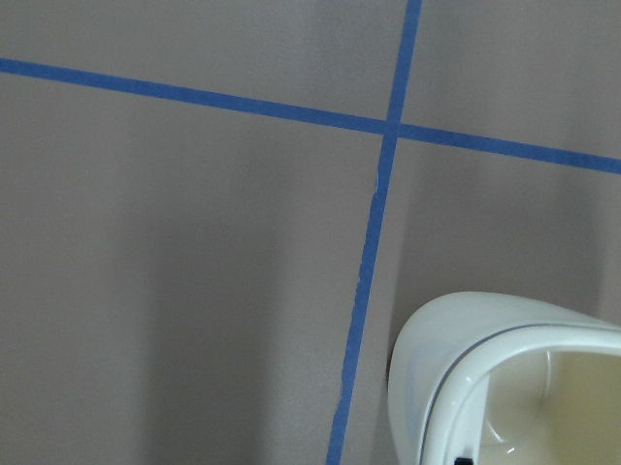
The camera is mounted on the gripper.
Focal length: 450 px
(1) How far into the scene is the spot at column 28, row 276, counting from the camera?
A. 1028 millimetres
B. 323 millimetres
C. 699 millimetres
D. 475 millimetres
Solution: B
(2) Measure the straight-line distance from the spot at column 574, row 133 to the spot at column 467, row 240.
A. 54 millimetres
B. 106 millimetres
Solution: B
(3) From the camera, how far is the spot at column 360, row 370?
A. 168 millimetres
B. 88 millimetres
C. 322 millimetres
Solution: C
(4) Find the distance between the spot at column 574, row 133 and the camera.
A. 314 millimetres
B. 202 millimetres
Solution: A
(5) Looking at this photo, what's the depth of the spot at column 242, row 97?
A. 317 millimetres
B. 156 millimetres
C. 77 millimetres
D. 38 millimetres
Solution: A
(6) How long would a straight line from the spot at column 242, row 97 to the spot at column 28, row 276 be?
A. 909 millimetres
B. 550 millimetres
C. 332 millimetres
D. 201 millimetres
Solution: D
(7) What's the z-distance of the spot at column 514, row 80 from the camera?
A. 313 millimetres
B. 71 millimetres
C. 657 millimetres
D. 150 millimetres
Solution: A
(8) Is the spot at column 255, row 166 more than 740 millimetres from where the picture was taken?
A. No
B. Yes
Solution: A
